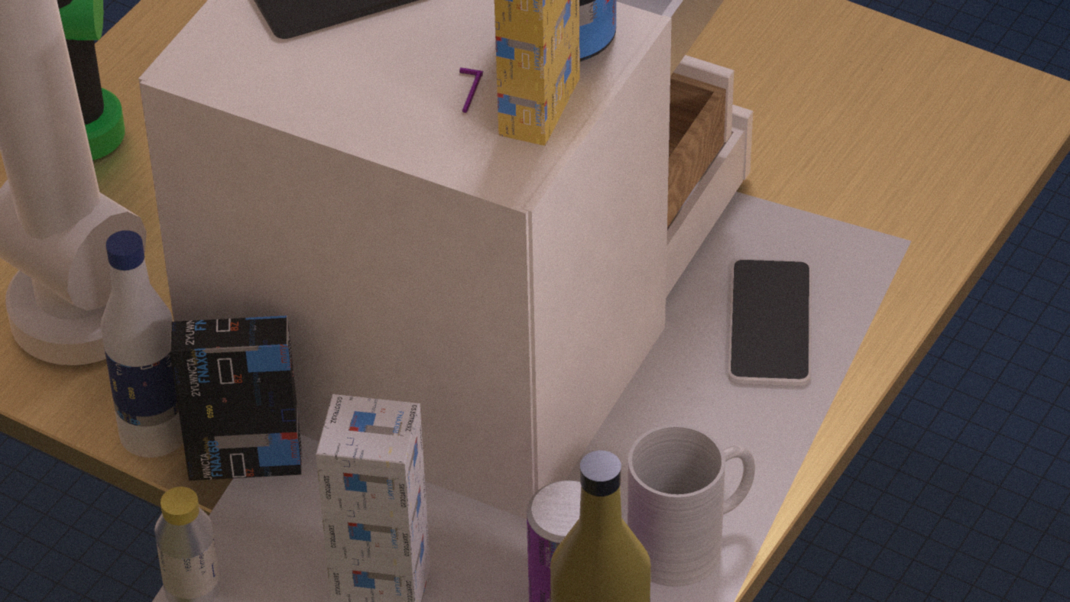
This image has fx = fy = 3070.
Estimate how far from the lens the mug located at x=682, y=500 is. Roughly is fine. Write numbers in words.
Two hundred forty-six centimetres
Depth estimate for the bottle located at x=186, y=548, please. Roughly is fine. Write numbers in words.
Two hundred forty-eight centimetres
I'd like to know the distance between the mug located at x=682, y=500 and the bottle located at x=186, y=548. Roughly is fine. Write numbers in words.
Forty centimetres
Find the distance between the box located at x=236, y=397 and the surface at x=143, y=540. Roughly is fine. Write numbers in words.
Eighty-five centimetres
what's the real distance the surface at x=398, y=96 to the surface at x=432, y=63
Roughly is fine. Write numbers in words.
Five centimetres
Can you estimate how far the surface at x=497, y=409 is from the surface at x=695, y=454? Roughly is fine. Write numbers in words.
Seventeen centimetres
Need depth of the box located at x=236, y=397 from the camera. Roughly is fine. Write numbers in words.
Two hundred fifty-six centimetres
